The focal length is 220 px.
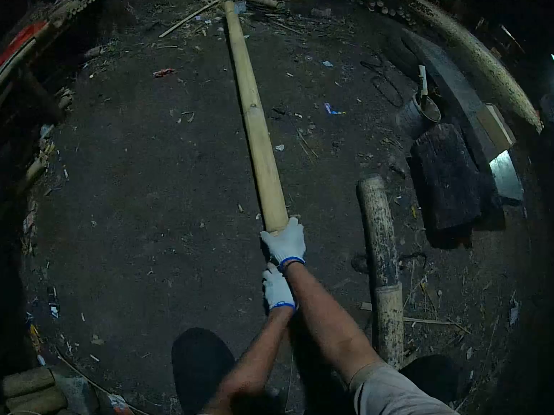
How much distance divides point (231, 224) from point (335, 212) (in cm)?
34.8

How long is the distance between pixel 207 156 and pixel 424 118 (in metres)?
0.93

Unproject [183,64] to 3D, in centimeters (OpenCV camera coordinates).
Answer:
(-43.8, -68.9, 81.9)

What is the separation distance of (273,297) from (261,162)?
386 millimetres

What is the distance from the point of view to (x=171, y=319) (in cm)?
53.0

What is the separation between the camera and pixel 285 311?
1.521 ft

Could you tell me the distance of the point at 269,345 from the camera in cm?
39.1

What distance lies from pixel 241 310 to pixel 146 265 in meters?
0.32

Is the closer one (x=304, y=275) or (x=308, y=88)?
(x=304, y=275)

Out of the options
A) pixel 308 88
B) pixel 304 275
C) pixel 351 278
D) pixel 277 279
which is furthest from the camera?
pixel 308 88

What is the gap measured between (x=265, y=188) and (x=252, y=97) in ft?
1.13

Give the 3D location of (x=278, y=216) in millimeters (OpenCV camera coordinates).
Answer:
(4, 25, 621)

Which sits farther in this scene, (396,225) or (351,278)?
(396,225)

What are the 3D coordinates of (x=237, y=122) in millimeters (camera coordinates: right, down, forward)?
(-141, -313, 761)

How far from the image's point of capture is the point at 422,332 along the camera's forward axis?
0.65 metres

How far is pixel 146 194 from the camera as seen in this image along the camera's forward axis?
0.63 m

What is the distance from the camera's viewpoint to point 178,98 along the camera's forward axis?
74.8 centimetres

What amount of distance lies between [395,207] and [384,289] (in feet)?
1.15

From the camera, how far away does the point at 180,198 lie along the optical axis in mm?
655

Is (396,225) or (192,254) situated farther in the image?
(396,225)

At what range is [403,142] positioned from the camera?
0.89 m

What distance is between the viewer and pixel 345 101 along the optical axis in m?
0.92

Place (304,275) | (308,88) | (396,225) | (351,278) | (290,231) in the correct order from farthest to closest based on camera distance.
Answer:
1. (308,88)
2. (396,225)
3. (351,278)
4. (290,231)
5. (304,275)
